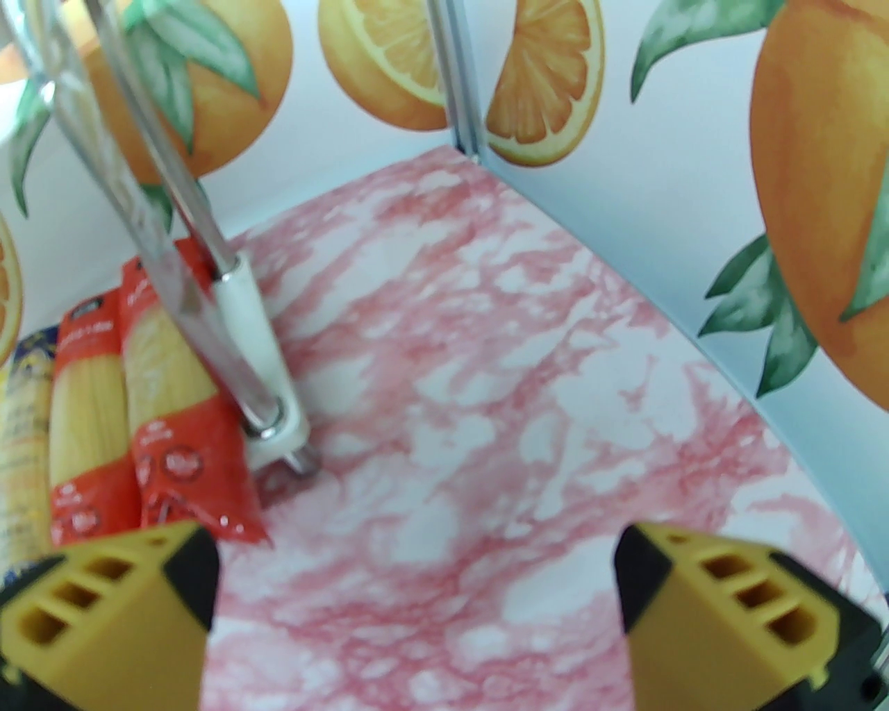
How far away is the pasta package near (186, 438) from the hand's fingertips in inches?
6.6 inches.
